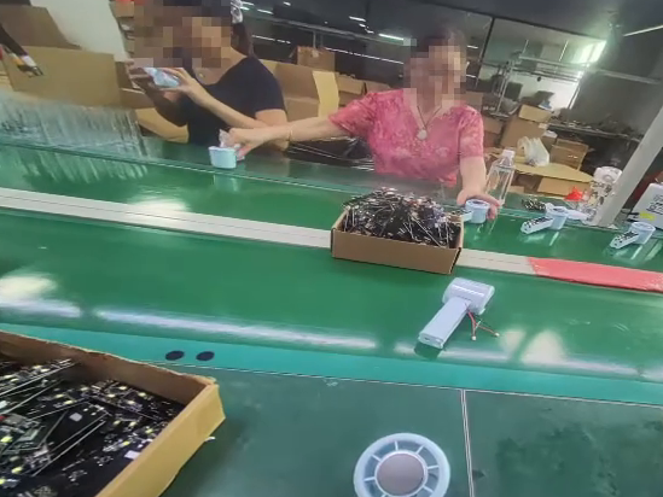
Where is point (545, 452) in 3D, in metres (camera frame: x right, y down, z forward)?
(0.189, 0.247, 0.284)

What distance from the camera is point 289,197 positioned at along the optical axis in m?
1.393

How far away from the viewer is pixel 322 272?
63.3 cm

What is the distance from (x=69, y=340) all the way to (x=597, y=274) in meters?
0.777

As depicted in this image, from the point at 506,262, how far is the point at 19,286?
72.4 cm

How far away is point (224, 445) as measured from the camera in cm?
32.2

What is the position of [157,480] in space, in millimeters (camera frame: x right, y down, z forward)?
(-115, 209, 274)

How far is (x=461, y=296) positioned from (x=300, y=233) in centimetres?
32.4

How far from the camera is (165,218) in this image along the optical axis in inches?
30.36

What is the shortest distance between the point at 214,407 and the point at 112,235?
1.674 feet

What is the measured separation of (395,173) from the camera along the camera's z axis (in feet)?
3.934

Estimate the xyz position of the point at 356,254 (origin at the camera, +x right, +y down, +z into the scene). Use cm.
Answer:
(4.3, 1.4, 63.3)

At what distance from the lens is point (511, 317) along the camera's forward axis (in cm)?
49.0

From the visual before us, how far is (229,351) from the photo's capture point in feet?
1.416

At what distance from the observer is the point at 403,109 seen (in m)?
1.189

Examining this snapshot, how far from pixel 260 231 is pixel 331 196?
67.6 centimetres

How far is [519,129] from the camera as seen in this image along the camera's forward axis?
383.0 centimetres
